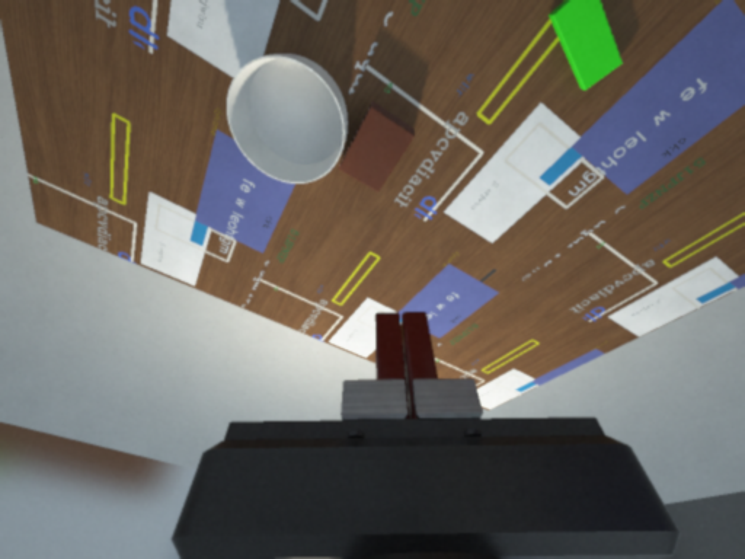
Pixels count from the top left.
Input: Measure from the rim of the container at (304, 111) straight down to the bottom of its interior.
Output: 3.5 centimetres
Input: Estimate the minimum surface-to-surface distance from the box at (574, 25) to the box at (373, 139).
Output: 12.0 centimetres
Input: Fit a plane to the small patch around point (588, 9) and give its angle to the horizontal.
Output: 0 degrees
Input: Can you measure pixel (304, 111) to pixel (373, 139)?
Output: 6.6 centimetres
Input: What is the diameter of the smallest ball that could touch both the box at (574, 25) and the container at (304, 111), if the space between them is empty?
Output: 16.1 centimetres
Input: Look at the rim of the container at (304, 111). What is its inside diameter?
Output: 9.3 centimetres
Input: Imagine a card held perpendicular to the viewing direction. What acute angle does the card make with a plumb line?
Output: 48 degrees
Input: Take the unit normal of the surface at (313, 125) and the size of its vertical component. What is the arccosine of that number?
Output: 0 degrees
